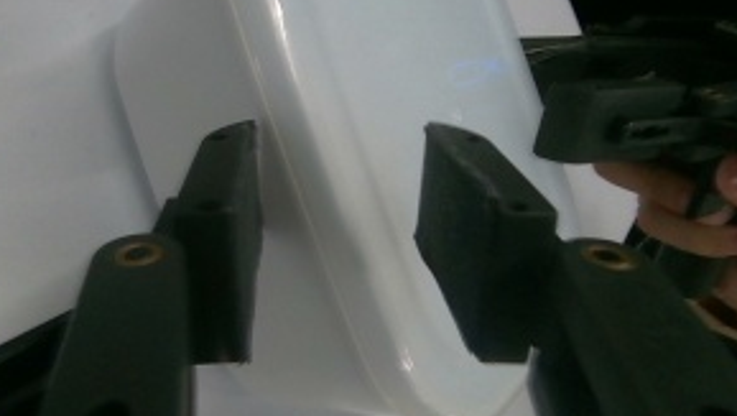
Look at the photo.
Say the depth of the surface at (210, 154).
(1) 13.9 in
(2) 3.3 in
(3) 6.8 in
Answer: (2)
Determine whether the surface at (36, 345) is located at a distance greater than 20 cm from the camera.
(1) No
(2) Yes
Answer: (1)
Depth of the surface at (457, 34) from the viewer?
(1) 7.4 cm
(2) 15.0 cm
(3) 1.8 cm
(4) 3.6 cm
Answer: (2)
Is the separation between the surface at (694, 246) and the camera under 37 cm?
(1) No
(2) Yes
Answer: (2)
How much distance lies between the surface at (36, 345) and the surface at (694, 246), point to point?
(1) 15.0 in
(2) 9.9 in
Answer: (2)
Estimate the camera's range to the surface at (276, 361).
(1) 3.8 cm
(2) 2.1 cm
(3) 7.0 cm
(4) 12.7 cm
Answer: (4)
